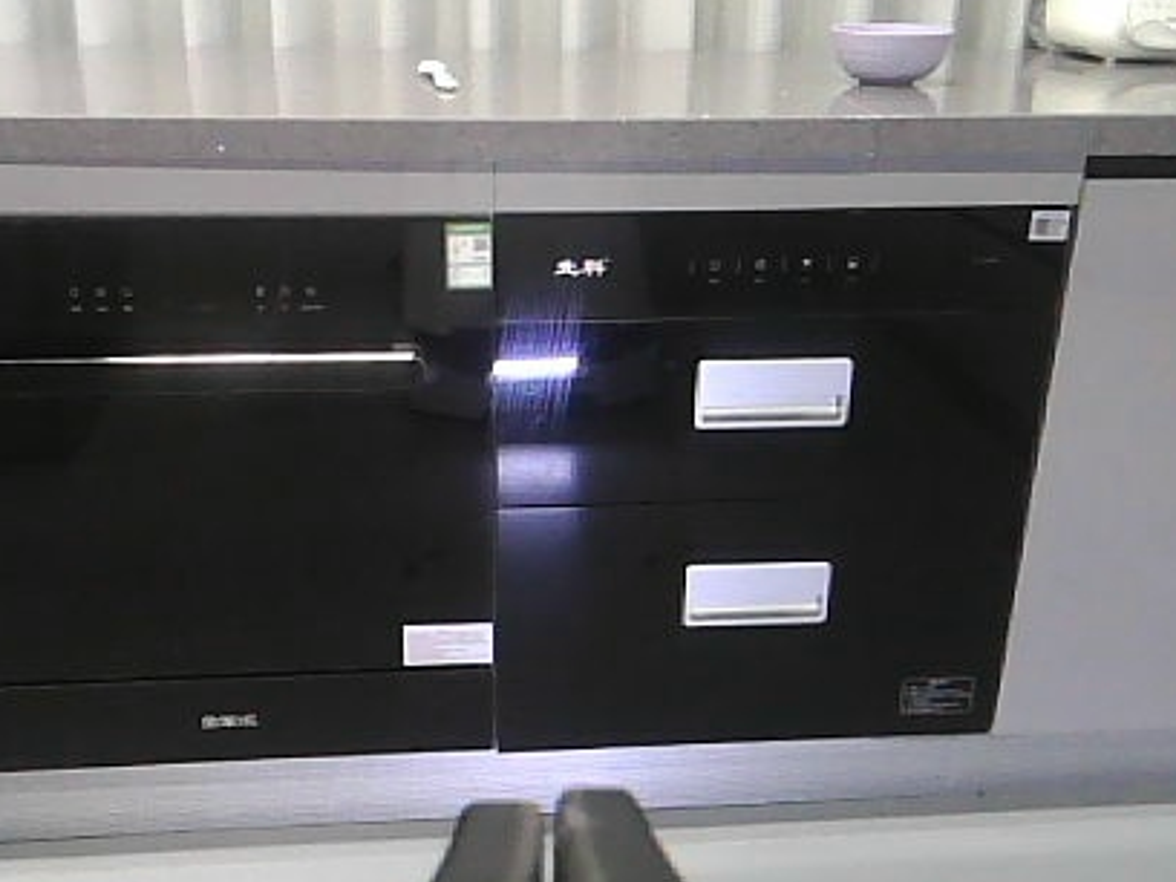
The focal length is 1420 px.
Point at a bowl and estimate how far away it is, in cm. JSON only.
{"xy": [889, 56], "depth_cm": 152.8}
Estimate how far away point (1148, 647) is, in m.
1.65
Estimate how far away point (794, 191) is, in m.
1.39
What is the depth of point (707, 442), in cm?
148.9
